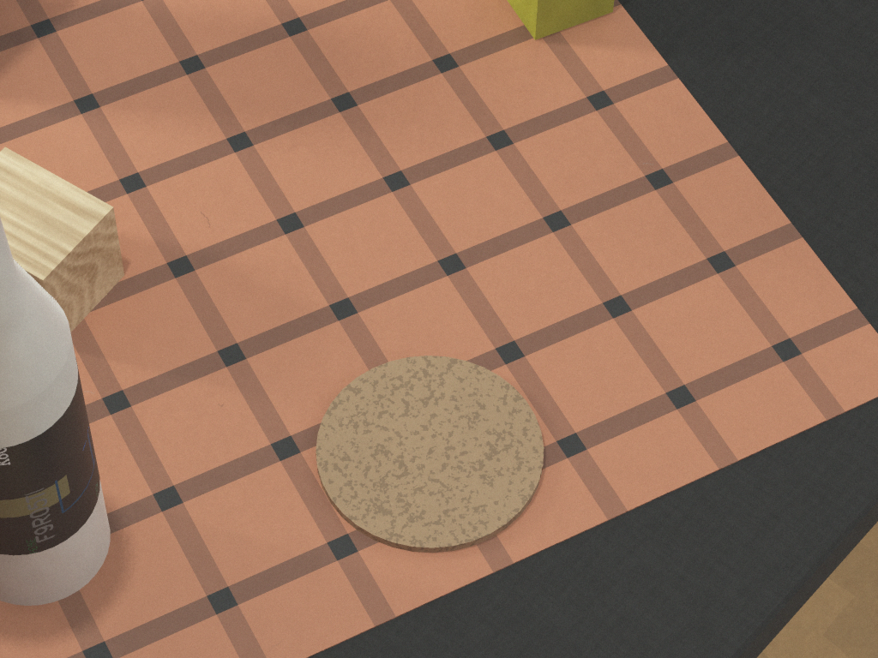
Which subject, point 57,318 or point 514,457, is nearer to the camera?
point 57,318

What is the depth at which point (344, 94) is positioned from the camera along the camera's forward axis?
106.7 centimetres

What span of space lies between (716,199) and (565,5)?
0.123m

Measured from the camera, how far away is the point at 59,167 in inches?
40.91

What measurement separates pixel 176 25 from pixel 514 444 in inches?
11.24

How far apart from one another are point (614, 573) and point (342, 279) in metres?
0.185

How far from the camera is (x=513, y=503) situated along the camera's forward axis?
93.4 cm

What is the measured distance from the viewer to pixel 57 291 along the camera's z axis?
958 mm

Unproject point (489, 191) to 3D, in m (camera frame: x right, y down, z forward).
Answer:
(0.023, -0.062, 1.035)

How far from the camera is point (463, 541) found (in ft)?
3.029

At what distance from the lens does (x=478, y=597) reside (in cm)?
91.4

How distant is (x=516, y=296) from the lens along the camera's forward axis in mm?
1000

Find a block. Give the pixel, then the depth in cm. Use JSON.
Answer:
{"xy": [59, 235], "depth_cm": 95.6}

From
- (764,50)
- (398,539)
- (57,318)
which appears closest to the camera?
(57,318)

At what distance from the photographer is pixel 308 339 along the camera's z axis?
98.5cm

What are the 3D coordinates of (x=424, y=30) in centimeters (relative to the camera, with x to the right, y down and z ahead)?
(-0.7, -14.3, 109.2)

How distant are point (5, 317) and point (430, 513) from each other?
0.734 ft

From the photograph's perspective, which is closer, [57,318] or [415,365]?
[57,318]
